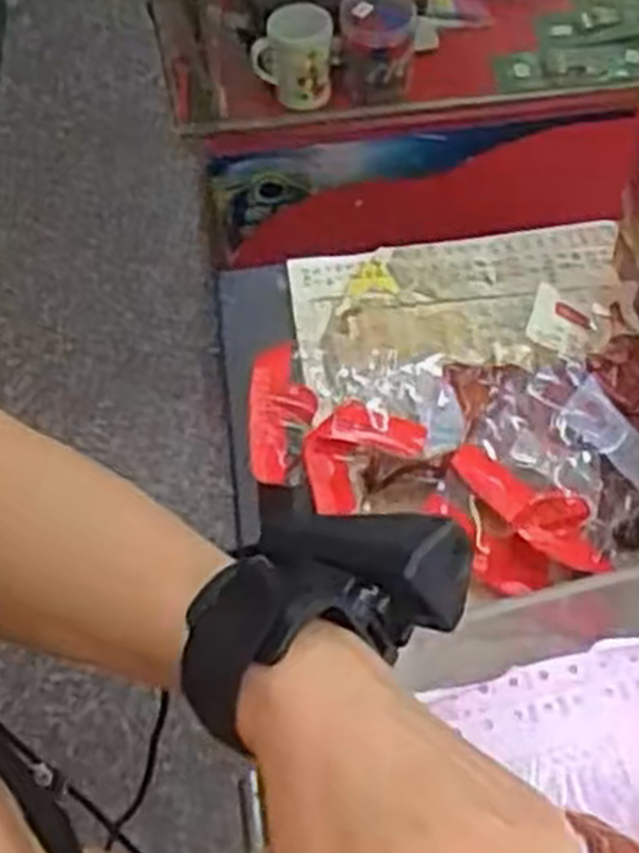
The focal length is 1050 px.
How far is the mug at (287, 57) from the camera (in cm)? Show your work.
Opposite edges: (294, 2), (294, 113)
Actual size ≈ 12.4 cm
Apparent size = 113 − 2 = 111 px
Distance = focal length × actual size / apparent size = 1050 × 12.4 / 111 = 117.3 cm
